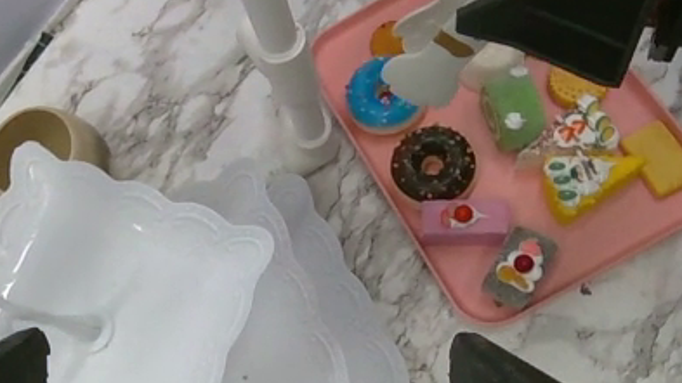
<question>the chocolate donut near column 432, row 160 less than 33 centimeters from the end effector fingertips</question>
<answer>no</answer>
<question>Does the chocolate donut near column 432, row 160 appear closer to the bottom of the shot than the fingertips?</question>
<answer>no</answer>
